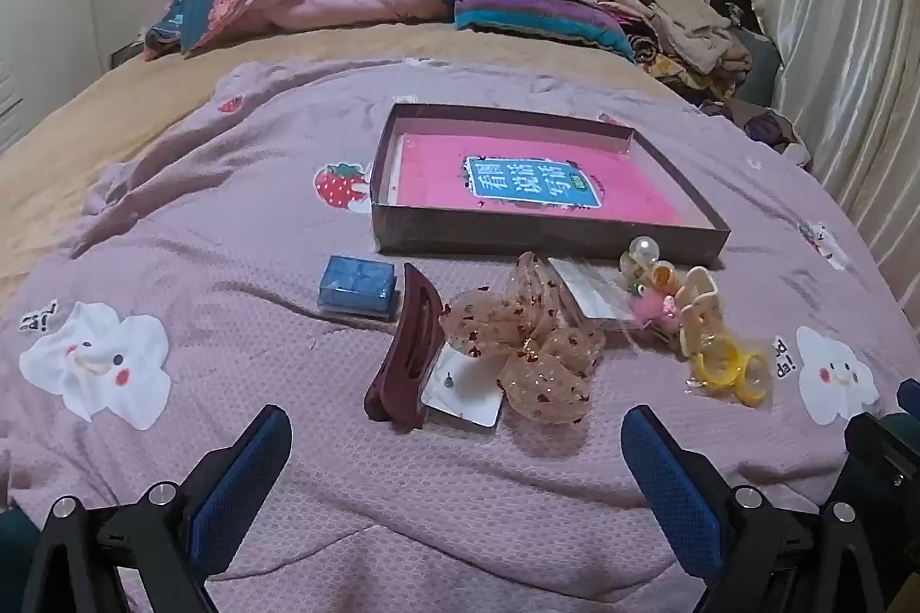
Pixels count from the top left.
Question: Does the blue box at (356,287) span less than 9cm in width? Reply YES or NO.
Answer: YES

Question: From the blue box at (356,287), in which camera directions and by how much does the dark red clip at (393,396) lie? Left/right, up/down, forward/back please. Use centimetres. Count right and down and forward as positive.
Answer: (+2.7, +5.5, -3.8)

